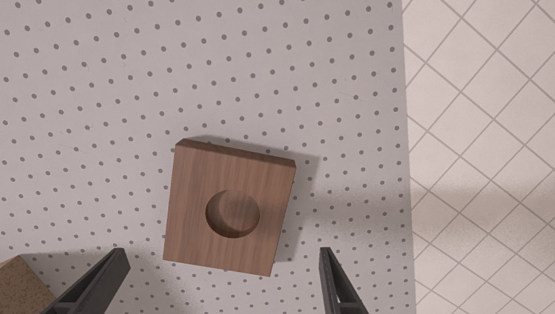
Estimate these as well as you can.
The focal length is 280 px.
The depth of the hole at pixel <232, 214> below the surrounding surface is 6mm.
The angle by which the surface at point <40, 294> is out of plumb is 0 deg.
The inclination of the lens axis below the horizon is 73 deg.
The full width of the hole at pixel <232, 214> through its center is 30mm.
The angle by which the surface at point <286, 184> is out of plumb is 90 deg.
